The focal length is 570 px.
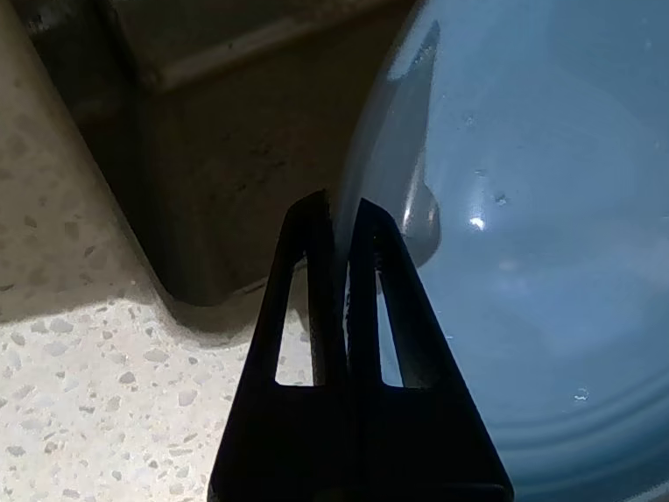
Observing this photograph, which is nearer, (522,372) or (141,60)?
(522,372)

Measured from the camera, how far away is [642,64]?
0.15 meters

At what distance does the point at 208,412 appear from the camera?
0.525ft

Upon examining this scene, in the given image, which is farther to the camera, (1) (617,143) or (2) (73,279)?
(1) (617,143)

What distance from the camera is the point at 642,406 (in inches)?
7.86

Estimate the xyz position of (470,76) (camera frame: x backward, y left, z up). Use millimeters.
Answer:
(-133, -31, 40)

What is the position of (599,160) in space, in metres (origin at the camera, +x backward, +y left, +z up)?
(-0.167, -0.074, 0.026)

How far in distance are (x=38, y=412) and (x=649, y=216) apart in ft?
0.61

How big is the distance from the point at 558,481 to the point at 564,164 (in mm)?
99

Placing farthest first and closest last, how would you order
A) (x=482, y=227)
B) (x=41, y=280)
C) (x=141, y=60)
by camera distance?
(x=141, y=60), (x=482, y=227), (x=41, y=280)

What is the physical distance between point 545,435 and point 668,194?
84 mm

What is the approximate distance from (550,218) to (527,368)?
0.05m

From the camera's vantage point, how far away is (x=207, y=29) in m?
0.30

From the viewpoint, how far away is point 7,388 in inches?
5.22

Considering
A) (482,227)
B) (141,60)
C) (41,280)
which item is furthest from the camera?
(141,60)

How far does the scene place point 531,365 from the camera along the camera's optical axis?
186 mm

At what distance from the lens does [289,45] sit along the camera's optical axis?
32.0 centimetres

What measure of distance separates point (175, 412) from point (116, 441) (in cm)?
1.8

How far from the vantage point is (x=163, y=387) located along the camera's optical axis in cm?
15.1

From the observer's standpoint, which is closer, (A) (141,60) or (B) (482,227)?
(B) (482,227)

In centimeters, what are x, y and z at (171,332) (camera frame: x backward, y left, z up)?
(-14.5, 4.2, -2.1)

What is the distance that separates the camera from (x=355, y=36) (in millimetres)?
313

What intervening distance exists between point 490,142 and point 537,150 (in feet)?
0.06
